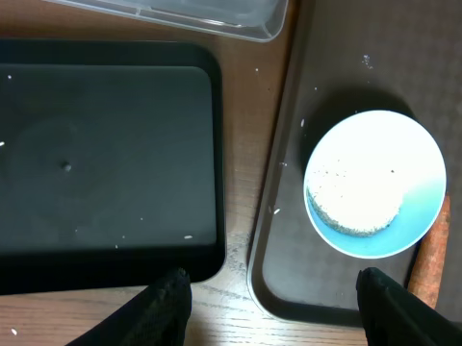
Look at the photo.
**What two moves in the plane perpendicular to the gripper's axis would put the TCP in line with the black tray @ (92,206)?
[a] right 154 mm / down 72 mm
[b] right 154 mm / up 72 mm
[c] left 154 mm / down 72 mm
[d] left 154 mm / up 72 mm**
c

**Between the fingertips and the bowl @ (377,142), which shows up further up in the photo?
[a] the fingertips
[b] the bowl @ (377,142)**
b

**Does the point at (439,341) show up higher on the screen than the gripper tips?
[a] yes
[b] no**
b

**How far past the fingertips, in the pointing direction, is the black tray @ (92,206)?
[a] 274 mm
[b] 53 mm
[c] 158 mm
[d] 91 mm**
c

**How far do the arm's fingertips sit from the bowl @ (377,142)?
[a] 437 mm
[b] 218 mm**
b

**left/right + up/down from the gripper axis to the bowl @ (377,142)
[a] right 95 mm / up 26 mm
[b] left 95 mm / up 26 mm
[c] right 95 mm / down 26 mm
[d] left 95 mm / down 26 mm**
c

